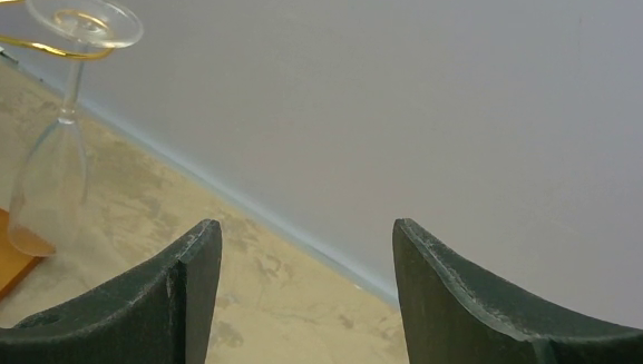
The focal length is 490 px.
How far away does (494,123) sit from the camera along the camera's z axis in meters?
0.563

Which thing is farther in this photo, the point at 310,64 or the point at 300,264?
the point at 300,264

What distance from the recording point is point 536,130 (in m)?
0.550

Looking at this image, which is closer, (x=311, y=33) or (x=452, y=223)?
(x=311, y=33)

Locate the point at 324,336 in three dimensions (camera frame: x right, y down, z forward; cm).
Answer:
(0.4, 19.8, 62.1)

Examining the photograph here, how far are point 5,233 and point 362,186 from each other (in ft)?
1.429

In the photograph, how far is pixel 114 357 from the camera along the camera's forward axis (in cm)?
6.8

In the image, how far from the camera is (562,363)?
0.167ft

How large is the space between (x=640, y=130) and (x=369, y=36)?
308mm

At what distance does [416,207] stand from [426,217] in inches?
0.77

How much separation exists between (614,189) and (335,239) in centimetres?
36.7

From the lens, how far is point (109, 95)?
0.750m

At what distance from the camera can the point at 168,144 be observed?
0.752m

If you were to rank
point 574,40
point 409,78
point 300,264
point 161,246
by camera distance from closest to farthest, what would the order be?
point 574,40 < point 409,78 < point 161,246 < point 300,264

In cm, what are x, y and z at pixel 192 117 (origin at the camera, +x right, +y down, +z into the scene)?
(-19.2, -9.6, 71.4)

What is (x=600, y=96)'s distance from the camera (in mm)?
511

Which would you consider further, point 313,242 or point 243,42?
point 313,242

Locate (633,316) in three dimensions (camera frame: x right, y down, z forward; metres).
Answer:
(0.398, 0.172, 0.621)

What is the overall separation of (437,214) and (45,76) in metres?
0.658

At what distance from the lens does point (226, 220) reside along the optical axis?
2.302 ft

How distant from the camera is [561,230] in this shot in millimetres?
598

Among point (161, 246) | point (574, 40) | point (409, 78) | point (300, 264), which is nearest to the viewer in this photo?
point (574, 40)

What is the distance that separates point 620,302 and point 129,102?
743 millimetres
